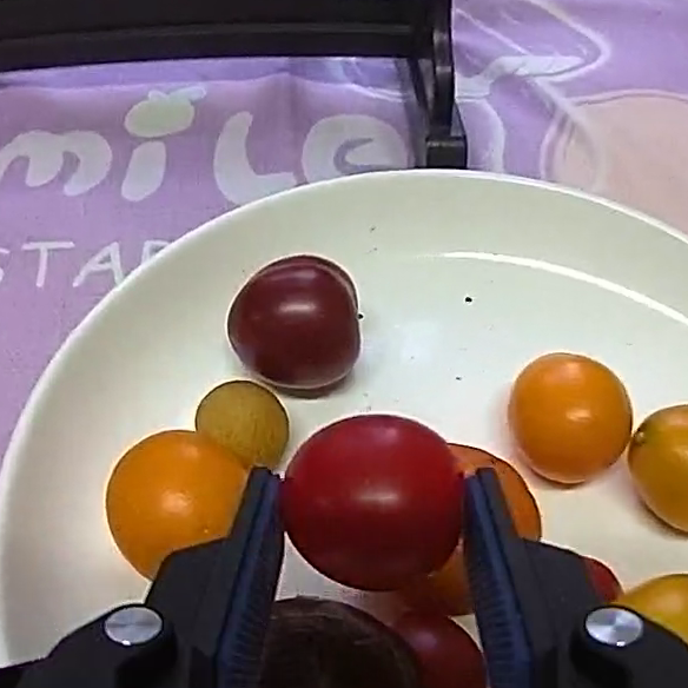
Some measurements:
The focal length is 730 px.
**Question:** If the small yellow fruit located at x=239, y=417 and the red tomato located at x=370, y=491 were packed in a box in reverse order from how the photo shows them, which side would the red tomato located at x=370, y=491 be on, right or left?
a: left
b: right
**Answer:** a

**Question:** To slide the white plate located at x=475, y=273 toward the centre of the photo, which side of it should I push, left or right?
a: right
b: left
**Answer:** a

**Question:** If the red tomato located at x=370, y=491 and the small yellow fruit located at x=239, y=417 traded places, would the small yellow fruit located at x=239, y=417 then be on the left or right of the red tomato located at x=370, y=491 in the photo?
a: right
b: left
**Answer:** a

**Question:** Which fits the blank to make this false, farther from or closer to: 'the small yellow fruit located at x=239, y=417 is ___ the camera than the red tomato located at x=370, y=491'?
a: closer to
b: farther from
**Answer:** a

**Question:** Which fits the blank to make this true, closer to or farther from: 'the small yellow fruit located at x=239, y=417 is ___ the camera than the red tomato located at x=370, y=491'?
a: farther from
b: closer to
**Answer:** a

